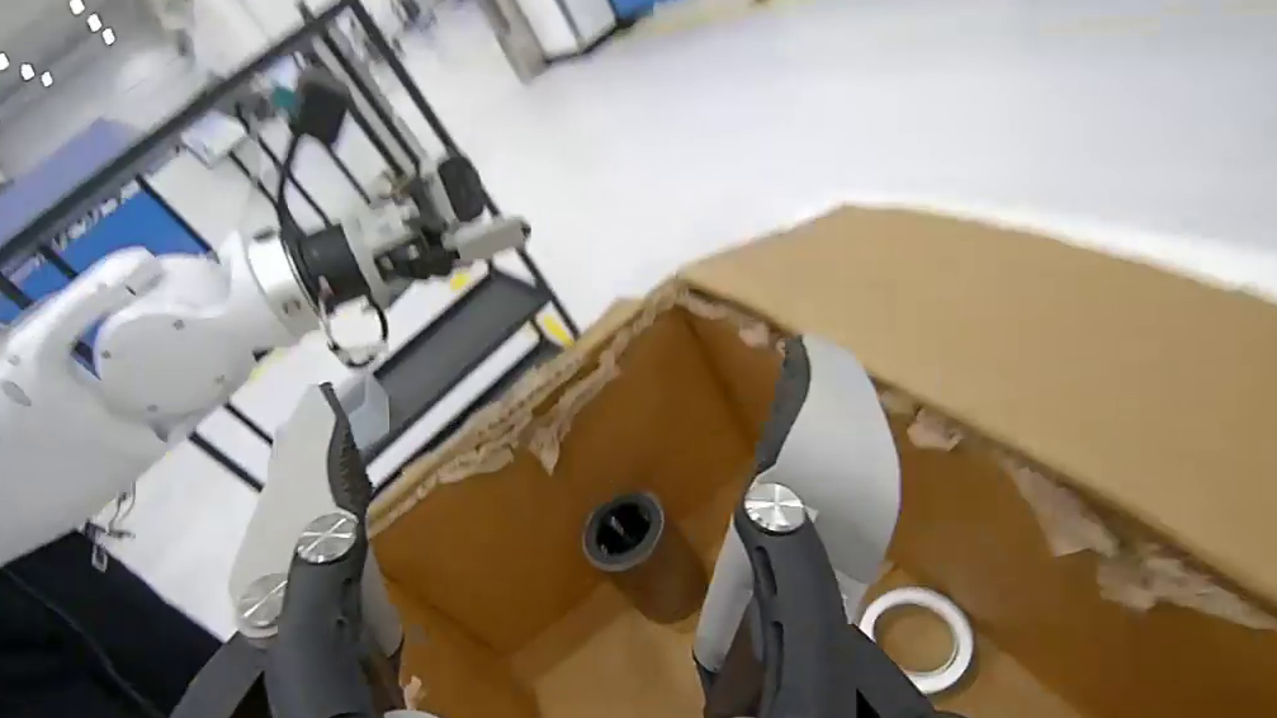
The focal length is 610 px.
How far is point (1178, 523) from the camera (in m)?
0.137
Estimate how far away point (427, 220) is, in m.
0.399
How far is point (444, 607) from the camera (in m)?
0.354
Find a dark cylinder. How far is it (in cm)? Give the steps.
Position in the image: (629, 532)
Edge pixels: (604, 503), (685, 618)
Apparent span = √((685 − 604)² + (618 − 503)²) = 141 px
Actual span ≈ 8.3 cm
Distance = focal length × actual span ÷ apparent span = 610 × 8.3 ÷ 141 = 35.9 cm
